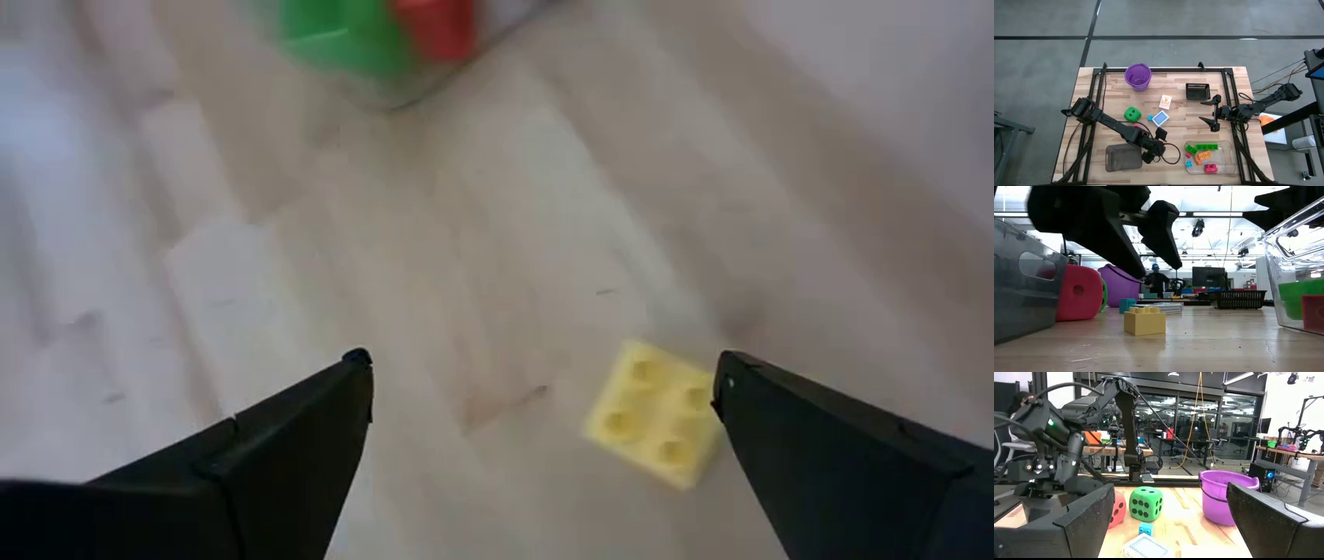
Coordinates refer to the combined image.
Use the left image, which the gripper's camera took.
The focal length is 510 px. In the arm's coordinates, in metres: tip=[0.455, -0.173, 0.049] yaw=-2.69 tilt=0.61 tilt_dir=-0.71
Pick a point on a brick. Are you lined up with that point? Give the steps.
Brick: at (656, 413)
Spot straight below the gripper: (582, 379)
Gap right in the picture ≈ 0.023 m
Gap up in the picture ≈ -0.010 m
Picture right, in the arm's axes = (cos(yaw), sin(yaw)) = (cos(-2.69), sin(-2.69)) = (-0.900, -0.436)
Picture up, in the arm's axes = (-sin(yaw), cos(yaw)) = (0.436, -0.900)
Move = gap right * picture right + gap up * picture up = 0.023 * (-0.900, -0.436) + (-0.010) * (0.436, -0.900) = (-0.025, -0.001) m
New position = tip + move = (0.455, -0.173) + (-0.025, -0.001) = (0.430, -0.174) m
Distance to move = sqrt((-0.025)^2 + (-0.001)^2) = 0.025 m
Lined up (within 0.02 m)? 0.025 >= 0.02, so no
